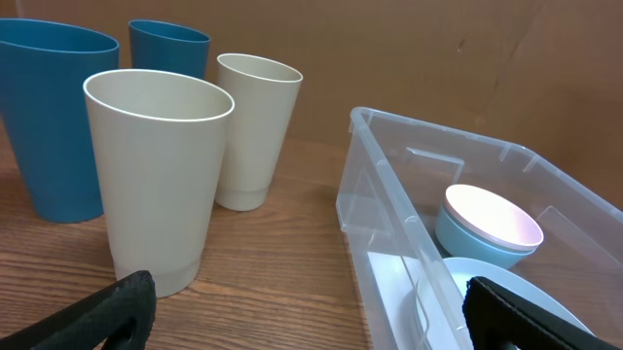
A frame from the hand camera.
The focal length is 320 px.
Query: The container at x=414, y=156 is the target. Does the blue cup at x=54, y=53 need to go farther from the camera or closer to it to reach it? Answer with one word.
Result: Farther.
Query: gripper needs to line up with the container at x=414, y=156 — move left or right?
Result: Right.
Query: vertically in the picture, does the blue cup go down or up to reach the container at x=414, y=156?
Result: Down.
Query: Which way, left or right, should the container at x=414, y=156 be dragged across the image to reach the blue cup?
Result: Left.
